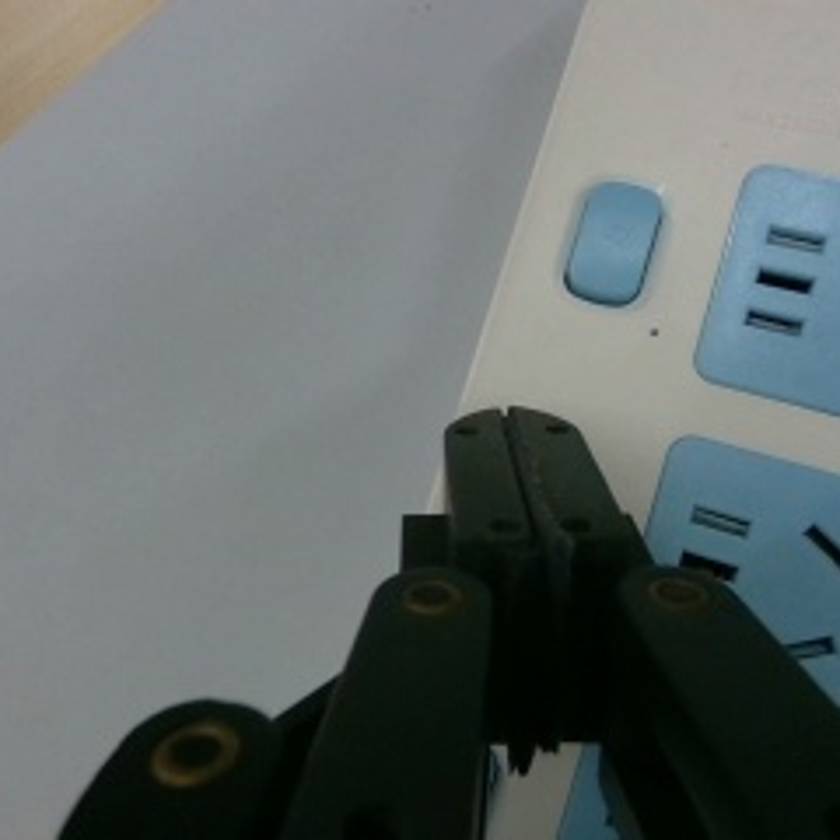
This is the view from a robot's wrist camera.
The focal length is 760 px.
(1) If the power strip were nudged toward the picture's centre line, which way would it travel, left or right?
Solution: Left
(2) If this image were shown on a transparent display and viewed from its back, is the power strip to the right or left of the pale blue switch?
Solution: Left
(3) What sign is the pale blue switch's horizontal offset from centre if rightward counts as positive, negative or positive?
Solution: Positive
